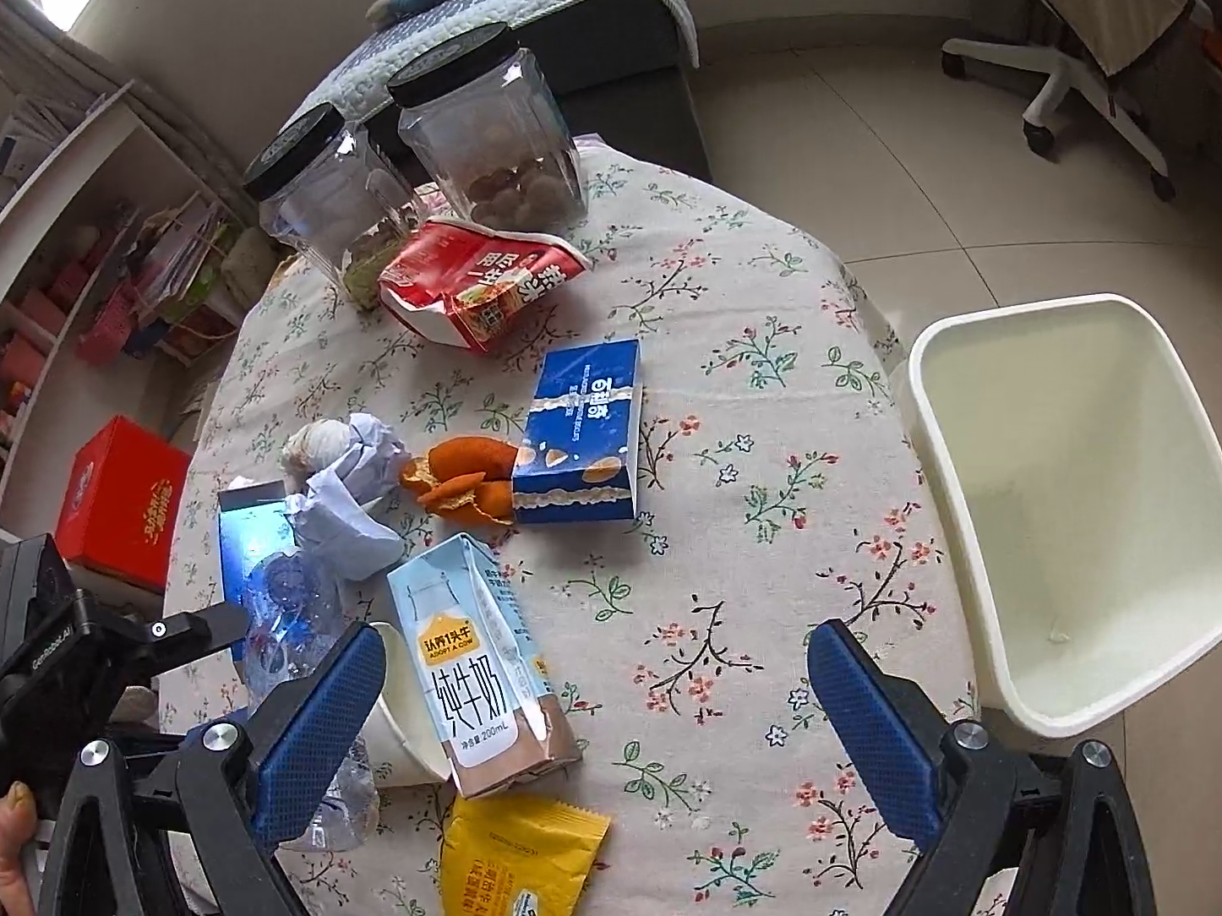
To grasp the blue biscuit box near <578, 452>, the gripper must open about 5.7 centimetres.
The yellow sachet near <516, 860> appears at a camera distance of 19.4 centimetres.
